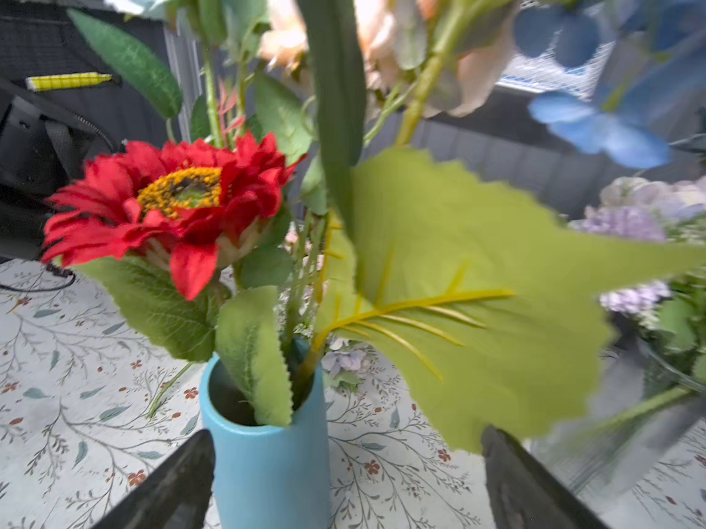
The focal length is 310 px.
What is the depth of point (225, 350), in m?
0.161
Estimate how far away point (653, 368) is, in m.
0.269
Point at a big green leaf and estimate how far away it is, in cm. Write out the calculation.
Location: (126, 54)
Opposite edges: (114, 70), (141, 42)
Apparent span = √((141 − 114)² + (70 − 42)²) = 39 px
Real span ≈ 1.8 cm
Distance = focal length × real span ÷ apparent span = 310 × 1.8 ÷ 39 = 14.3 cm
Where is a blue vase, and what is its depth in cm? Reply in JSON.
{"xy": [271, 462], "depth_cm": 18.1}
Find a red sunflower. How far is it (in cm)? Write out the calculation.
Location: (135, 210)
Opposite edges: (84, 178), (265, 226)
Apparent span = √((265 − 84)² + (226 − 178)²) = 187 px
Real span ≈ 7.9 cm
Distance = focal length × real span ÷ apparent span = 310 × 7.9 ÷ 187 = 13.1 cm
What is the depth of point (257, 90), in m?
0.169
